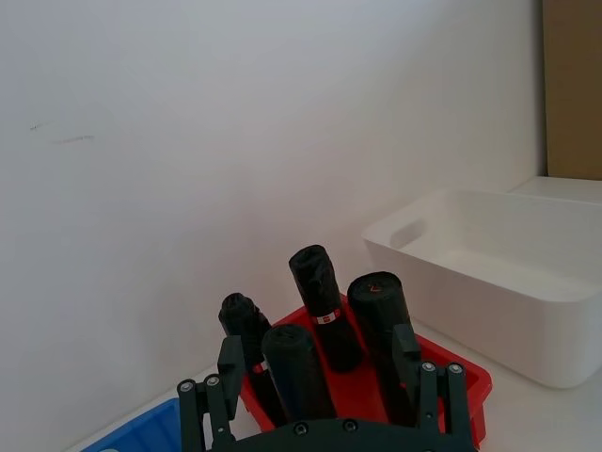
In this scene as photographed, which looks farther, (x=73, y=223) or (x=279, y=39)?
(x=279, y=39)

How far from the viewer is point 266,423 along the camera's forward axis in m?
0.334

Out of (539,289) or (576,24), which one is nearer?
(539,289)

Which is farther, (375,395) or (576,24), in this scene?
(576,24)

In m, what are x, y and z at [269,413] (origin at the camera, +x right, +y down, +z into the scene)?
(-0.035, 0.202, 0.387)

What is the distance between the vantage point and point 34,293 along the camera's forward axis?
414 millimetres

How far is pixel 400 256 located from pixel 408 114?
0.295 m

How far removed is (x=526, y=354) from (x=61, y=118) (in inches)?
21.19

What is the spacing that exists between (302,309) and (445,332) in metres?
0.180

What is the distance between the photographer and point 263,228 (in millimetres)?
542

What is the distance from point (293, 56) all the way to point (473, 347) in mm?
438

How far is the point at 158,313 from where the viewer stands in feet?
1.599

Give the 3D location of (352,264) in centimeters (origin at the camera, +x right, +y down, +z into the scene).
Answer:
(8.4, 7.3, 63.3)

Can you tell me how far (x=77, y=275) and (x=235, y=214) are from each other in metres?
0.205

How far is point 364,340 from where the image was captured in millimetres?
325

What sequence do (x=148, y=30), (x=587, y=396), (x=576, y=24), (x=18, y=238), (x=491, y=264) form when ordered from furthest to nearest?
1. (x=576, y=24)
2. (x=491, y=264)
3. (x=148, y=30)
4. (x=18, y=238)
5. (x=587, y=396)

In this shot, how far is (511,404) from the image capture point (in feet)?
1.163

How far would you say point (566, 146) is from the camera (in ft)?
2.497

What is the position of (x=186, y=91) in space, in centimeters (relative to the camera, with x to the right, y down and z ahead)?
(-14.4, -16.0, 45.9)

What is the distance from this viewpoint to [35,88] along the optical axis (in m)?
0.386

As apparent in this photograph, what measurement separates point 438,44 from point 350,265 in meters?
0.411

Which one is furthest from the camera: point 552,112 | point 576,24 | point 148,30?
point 552,112

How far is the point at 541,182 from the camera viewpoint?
80.3 centimetres
